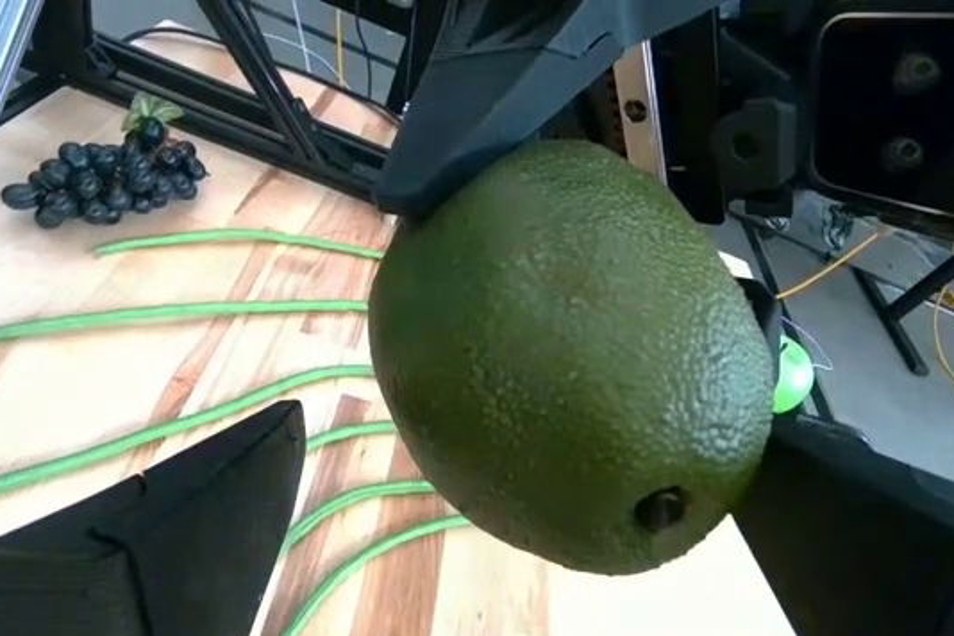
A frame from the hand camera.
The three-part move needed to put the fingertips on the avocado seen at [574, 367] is zero centimetres right, three centimetres up and three centimetres back.
